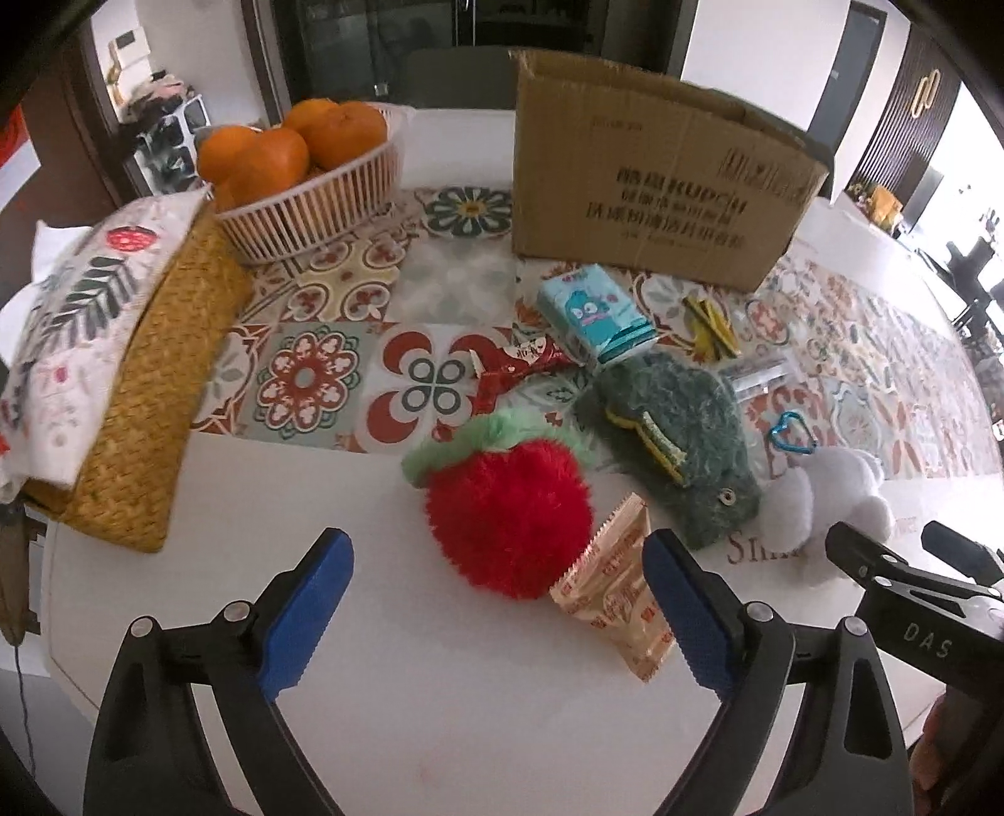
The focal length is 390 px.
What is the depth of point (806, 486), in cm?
16.9
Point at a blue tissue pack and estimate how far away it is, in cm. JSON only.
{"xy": [590, 312], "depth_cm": 23.4}
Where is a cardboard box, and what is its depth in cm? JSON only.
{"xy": [639, 168], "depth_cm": 20.2}
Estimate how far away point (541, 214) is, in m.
0.249
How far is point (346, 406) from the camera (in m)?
0.233
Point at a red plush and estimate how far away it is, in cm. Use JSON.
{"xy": [510, 516], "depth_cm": 15.3}
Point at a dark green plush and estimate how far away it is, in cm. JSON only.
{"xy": [691, 406], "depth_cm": 20.1}
